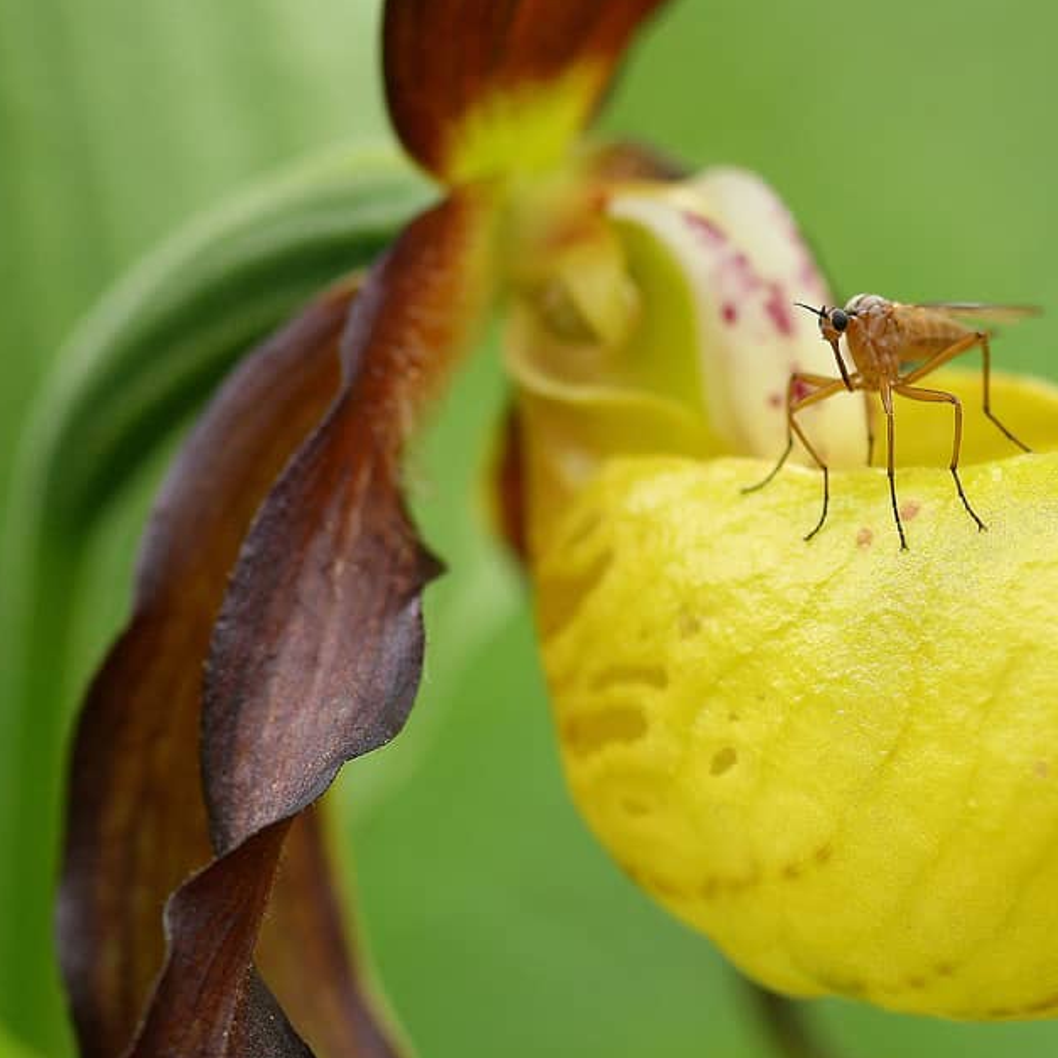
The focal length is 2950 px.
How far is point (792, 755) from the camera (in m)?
0.092
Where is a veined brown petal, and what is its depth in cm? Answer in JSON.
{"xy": [311, 699], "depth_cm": 9.4}
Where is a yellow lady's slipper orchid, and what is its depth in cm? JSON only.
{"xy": [1003, 672], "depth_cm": 8.8}
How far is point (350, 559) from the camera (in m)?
0.097
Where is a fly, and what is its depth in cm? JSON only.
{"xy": [890, 377], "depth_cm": 10.1}
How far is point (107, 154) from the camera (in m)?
0.126
